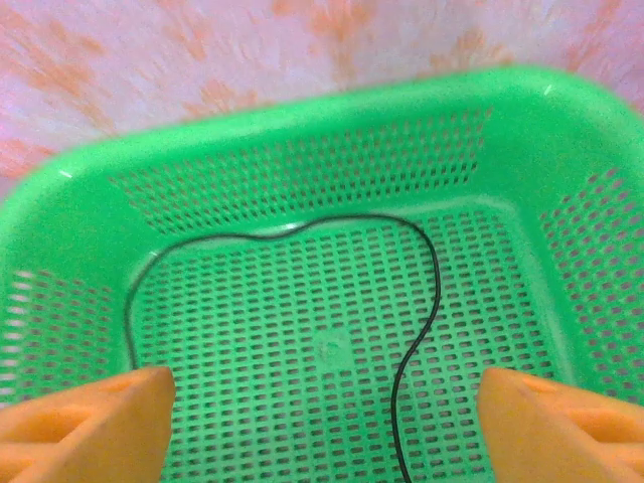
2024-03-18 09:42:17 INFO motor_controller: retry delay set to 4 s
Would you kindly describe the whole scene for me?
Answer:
A green plastic basket with many small holes fills most of the view, and a thin black cord-like object curves across its inside. Two orange gripper fingers reach in from the lower corners. Behind the basket is a pale pinkish surface with blotchy orange patches.
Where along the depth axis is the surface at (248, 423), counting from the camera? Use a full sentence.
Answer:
The distance from the camera to the surface at (248, 423) is 25.7 centimeters.
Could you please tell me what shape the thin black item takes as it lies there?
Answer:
A long, wavy curve
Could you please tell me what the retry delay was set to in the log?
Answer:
The retry delay was set to 4 s.
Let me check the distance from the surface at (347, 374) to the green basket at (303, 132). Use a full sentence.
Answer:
A string stretched from the surface at (347, 374) to the green basket at (303, 132) would measure 16.0 centimeters.
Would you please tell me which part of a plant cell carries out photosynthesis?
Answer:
The chloroplast
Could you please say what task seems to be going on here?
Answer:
Possibly picking up a black cord
